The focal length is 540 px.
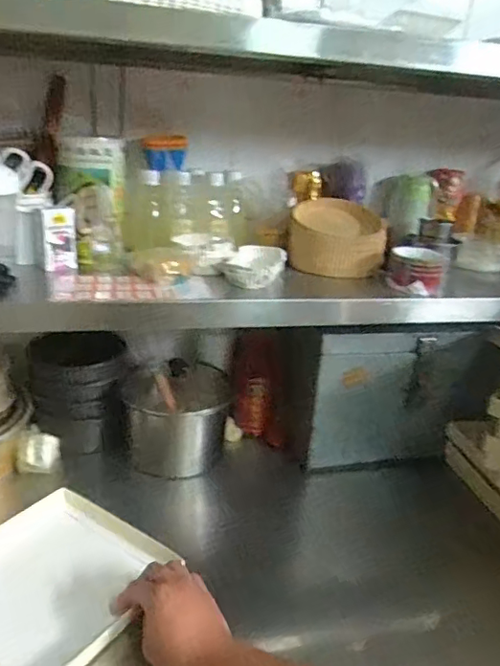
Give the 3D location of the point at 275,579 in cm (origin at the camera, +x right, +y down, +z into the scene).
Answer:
(4.5, 43.7, 95.5)

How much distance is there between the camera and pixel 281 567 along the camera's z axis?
3.122 feet

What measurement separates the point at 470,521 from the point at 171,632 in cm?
53.5

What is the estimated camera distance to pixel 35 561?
67.7 cm

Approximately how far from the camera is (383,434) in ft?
2.923

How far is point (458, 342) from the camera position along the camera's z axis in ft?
2.788

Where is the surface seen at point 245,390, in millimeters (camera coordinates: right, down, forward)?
(-8, 101, 938)

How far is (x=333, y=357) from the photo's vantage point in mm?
826

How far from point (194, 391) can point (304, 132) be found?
1.599ft

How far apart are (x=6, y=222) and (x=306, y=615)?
2.623ft

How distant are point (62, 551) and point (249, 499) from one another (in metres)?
0.369

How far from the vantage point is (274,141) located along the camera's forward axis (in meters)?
0.906

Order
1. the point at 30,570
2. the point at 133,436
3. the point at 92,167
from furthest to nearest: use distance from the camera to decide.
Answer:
the point at 133,436 > the point at 92,167 > the point at 30,570

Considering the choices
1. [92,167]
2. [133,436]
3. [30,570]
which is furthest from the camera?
[133,436]

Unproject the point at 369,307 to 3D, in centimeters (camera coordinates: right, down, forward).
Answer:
(18.5, -4.0, 84.0)

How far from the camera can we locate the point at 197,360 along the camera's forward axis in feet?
3.134

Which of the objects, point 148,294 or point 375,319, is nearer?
point 148,294

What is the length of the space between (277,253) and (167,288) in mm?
211

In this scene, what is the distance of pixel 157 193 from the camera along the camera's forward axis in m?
0.830

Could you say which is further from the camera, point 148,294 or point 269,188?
point 269,188

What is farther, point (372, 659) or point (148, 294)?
point (372, 659)

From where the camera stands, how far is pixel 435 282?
0.827 meters

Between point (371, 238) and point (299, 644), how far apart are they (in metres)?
0.702
